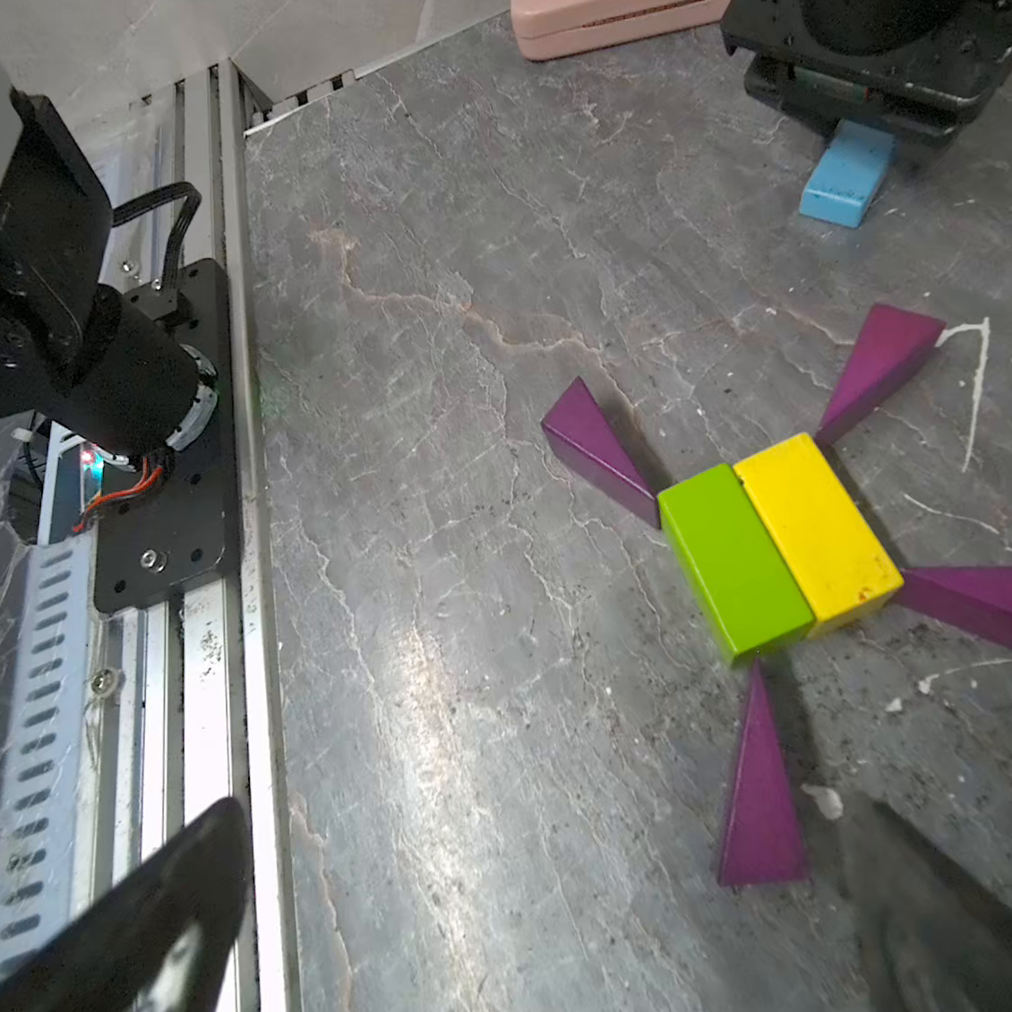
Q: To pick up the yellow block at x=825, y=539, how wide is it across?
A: 3.0 cm.
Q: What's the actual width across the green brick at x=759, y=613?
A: 3.0 cm.
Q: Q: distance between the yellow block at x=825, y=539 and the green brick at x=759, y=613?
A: 3.3 cm.
